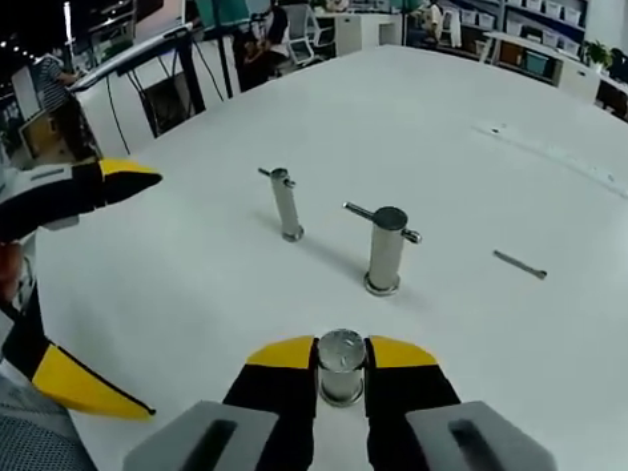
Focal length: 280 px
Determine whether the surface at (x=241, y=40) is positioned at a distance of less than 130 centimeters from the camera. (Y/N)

N

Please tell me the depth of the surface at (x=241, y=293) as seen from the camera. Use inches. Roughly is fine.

8 inches

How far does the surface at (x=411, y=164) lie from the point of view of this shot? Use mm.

291 millimeters

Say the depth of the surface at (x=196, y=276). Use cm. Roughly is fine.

21 centimeters

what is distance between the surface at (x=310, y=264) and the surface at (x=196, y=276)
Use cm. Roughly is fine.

9 centimeters

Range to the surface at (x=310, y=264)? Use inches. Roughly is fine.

8 inches

